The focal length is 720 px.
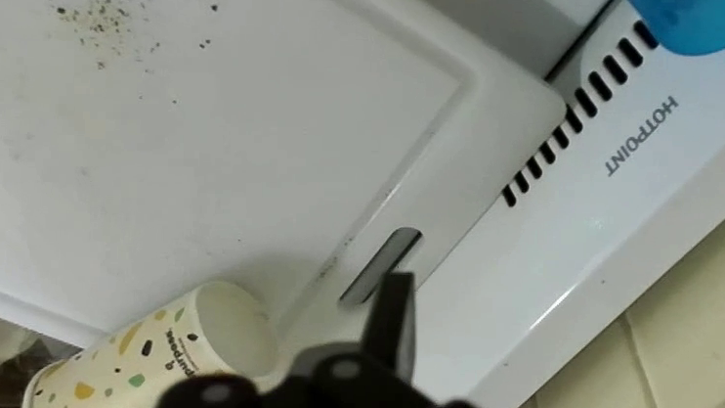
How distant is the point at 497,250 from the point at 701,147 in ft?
0.401

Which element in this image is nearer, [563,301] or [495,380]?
[563,301]

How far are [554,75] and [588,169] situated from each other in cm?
6.8

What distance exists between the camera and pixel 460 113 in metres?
0.349

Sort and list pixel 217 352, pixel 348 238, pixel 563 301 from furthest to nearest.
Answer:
pixel 348 238, pixel 217 352, pixel 563 301

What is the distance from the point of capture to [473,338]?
0.375m

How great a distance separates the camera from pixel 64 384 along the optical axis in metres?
0.392

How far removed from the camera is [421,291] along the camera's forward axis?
16.40 inches

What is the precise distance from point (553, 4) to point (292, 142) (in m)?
0.147

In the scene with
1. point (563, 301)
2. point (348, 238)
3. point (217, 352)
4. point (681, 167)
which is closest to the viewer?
point (681, 167)

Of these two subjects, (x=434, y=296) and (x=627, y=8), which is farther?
(x=434, y=296)

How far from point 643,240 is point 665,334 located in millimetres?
57

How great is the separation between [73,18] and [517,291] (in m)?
0.236

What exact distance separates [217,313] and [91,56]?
0.136m

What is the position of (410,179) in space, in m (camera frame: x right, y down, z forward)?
(0.025, -0.013, 0.372)

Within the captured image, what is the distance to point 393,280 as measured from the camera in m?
0.150

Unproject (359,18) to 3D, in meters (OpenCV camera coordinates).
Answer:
(-0.001, -0.082, 0.325)

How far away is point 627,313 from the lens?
36.5cm

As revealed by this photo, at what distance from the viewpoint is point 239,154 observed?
1.200 ft

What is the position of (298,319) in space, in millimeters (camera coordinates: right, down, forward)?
(-36, 68, 429)

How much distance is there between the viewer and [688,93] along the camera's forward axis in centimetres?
29.6

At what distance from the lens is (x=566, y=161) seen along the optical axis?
34.6cm

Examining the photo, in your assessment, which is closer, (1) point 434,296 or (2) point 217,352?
(2) point 217,352
